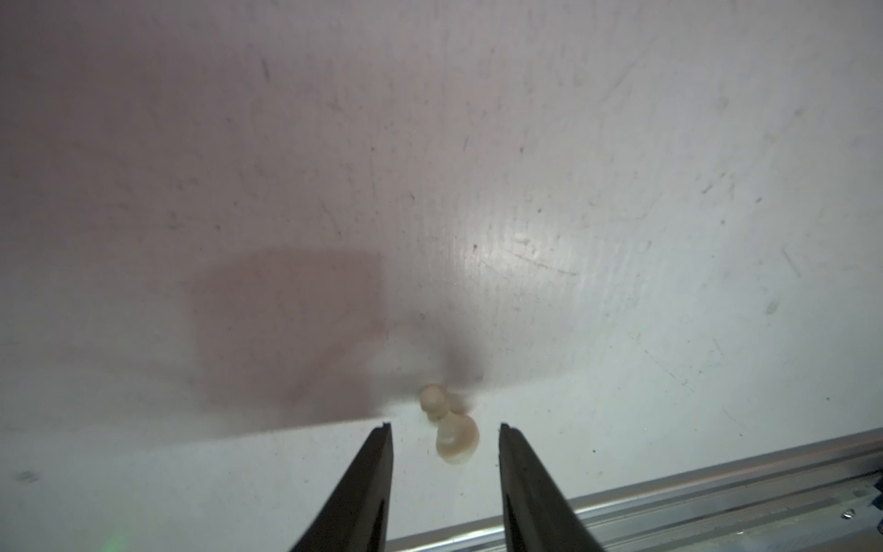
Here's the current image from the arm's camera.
From the hand's current position, the metal rail seen at (717, 473) is to the right.
Ignoring sideways offset, the metal rail seen at (717, 473) is ahead of the fingertips along the gripper's axis by 1.8in.
Measured in the wrist cam image, the metal rail seen at (717, 473)'s vertical distance from the end effector's aim line is 3.5in down.
